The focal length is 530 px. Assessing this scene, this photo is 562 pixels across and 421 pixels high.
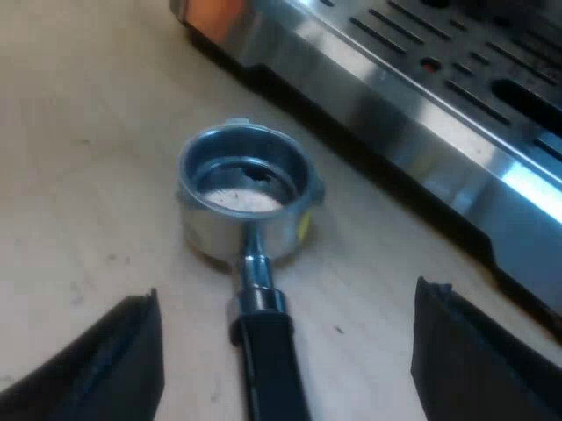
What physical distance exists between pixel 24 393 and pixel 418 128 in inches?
8.39

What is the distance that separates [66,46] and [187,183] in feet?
0.544

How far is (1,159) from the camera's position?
267 mm

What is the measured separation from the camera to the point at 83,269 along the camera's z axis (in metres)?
0.236

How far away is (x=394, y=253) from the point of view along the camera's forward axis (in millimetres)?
265

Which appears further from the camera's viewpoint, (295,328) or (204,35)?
(204,35)

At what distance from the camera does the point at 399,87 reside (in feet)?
0.846

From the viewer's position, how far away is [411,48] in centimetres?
27.7

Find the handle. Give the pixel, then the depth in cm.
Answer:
(272, 368), 19.6 cm

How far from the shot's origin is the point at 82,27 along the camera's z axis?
340mm

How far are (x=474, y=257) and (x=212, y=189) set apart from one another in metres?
0.135

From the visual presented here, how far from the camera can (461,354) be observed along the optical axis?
0.097m

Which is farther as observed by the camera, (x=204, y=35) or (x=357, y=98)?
(x=204, y=35)

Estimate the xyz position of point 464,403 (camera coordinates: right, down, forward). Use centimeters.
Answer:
(3.1, 3.2, 9.6)

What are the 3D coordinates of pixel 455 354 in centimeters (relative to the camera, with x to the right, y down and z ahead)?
(3.1, 2.5, 10.0)

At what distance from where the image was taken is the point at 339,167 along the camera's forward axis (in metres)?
0.297

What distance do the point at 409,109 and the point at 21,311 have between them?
0.627 ft

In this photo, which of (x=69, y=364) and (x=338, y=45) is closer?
(x=69, y=364)
